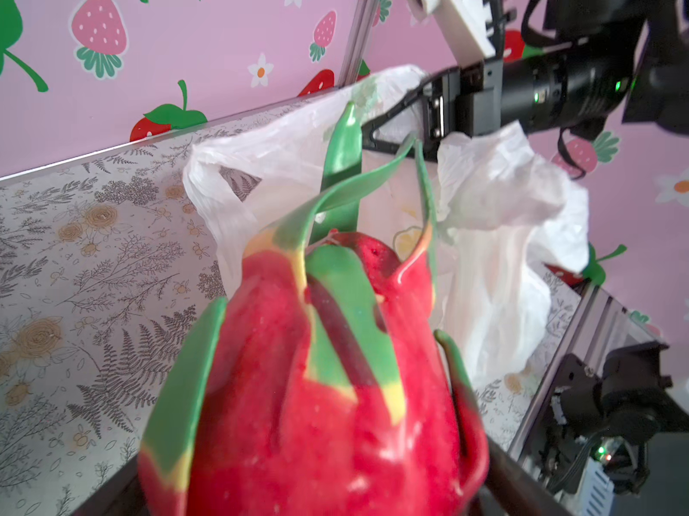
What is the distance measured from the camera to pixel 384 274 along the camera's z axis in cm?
8.2

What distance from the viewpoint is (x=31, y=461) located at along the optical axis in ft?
0.807

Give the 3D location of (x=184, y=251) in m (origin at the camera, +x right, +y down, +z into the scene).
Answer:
(-0.235, -0.008, 0.407)

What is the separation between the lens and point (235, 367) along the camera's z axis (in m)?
0.062

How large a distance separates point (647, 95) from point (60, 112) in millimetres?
667

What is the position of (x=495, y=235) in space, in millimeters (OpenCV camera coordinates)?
(60, -8, 121)

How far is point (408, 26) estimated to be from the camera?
0.667 meters

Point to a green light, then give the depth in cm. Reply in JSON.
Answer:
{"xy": [537, 96], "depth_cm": 23.8}

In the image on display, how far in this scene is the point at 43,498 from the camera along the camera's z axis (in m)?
0.237

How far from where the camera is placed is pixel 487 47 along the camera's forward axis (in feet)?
0.742

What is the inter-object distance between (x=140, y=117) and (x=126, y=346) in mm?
386

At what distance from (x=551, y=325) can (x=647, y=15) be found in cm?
45.3

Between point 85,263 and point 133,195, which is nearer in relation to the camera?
point 85,263

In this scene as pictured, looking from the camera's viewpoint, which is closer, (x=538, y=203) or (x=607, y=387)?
(x=538, y=203)

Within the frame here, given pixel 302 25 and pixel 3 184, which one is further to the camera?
pixel 302 25

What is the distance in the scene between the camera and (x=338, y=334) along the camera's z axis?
0.064 m

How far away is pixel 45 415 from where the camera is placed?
0.874 feet

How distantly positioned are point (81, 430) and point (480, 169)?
0.411 metres
